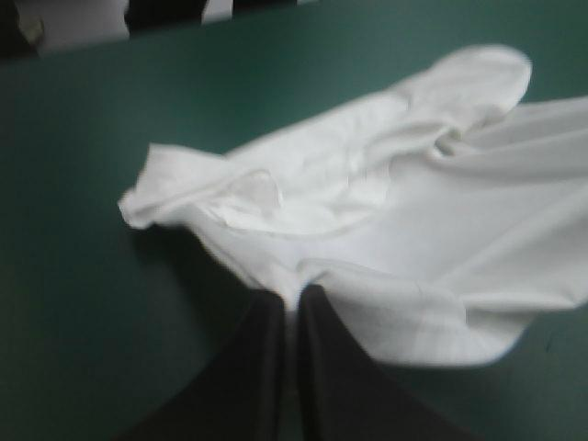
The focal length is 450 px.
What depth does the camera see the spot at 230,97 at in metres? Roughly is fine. 0.55 meters
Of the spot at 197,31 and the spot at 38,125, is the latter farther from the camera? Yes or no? no
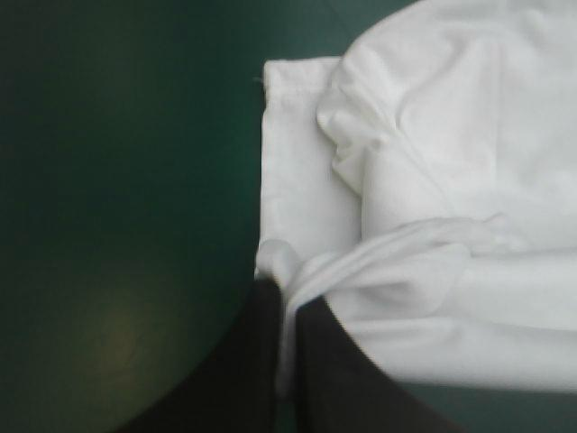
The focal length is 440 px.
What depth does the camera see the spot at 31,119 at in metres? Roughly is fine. 0.28 meters
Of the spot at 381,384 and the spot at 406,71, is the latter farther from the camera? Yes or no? yes
